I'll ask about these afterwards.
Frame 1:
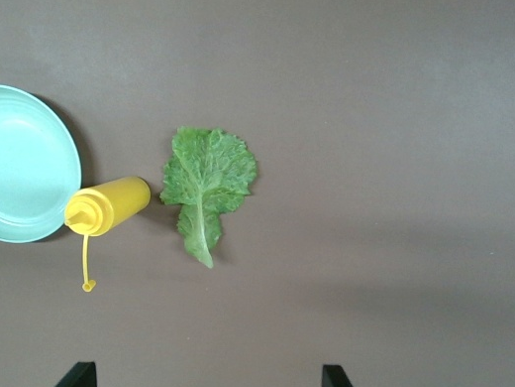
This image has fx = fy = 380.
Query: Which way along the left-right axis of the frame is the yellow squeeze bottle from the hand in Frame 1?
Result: Left.
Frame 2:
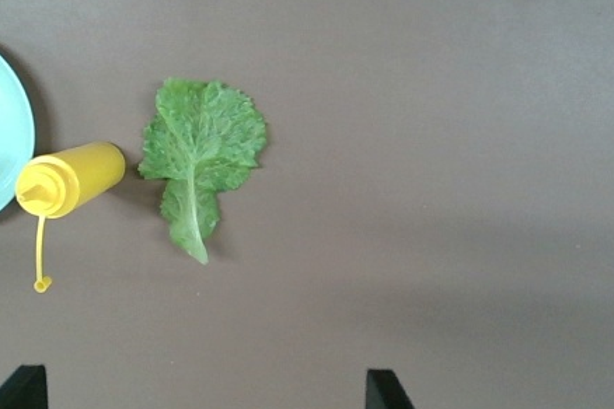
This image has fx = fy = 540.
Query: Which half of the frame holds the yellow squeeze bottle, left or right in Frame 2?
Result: Left.
